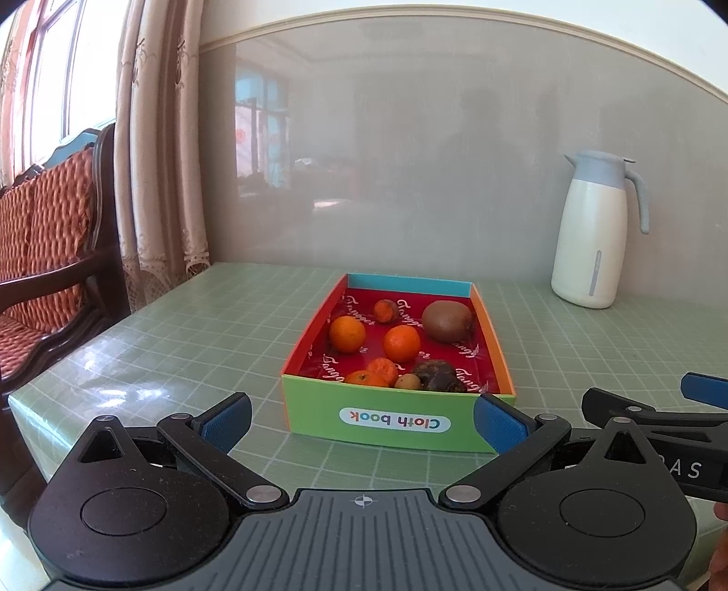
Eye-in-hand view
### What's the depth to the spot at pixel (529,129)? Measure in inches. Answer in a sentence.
From the viewpoint of this photo, the spot at pixel (529,129) is 19.8in away.

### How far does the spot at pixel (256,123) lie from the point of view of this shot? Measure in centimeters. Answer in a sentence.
Along the camera's viewing axis, the spot at pixel (256,123) is 60.7cm out.

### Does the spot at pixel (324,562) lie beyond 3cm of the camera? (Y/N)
Y

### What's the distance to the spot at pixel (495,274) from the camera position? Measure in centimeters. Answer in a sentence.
The camera is separated from the spot at pixel (495,274) by 62.2cm.

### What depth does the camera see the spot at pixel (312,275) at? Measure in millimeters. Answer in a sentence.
From the lens, the spot at pixel (312,275) is about 599mm away.

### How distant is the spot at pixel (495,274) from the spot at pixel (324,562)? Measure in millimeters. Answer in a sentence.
Measured in 3D, the distance from the spot at pixel (324,562) to the spot at pixel (495,274) is 646mm.

